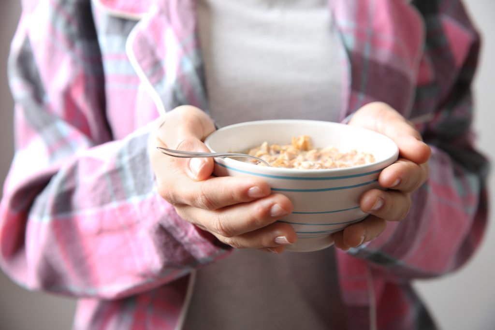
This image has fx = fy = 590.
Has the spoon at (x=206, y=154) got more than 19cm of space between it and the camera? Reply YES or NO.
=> YES.
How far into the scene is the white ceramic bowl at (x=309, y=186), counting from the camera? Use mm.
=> 419mm.
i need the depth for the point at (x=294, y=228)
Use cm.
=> 45cm.
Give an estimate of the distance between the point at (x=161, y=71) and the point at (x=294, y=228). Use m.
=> 0.27m.
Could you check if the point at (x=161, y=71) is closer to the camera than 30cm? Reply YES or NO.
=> NO.
